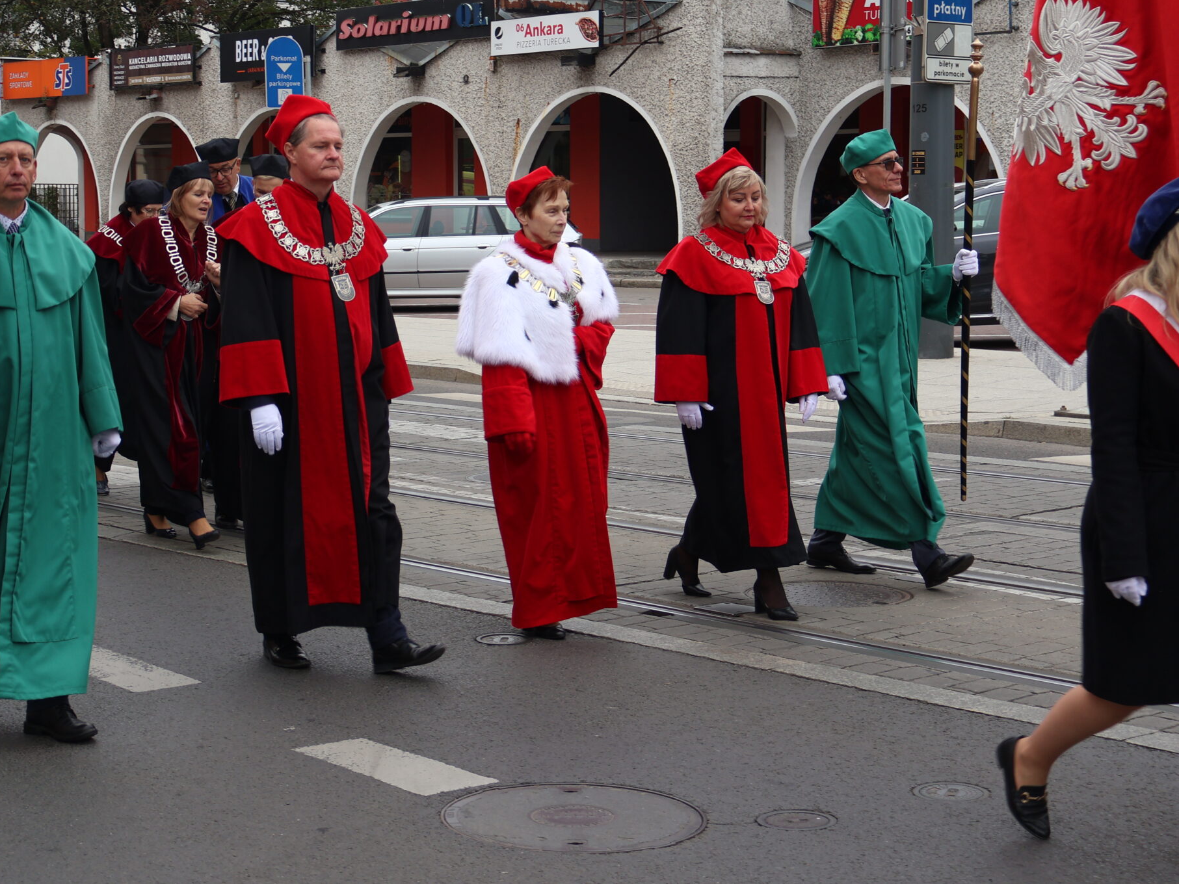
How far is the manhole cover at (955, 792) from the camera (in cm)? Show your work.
Edge pixels: (911, 790), (989, 793)
True size: about 21.1 cm
Size in the image = sqrt((989 - 911)^2 + (793 - 790)^2) = 78 px
Focal length: about 1810 px
Depth = focal length * true size / size in the image = 1810 * 21.1 / 78 = 489.6 cm
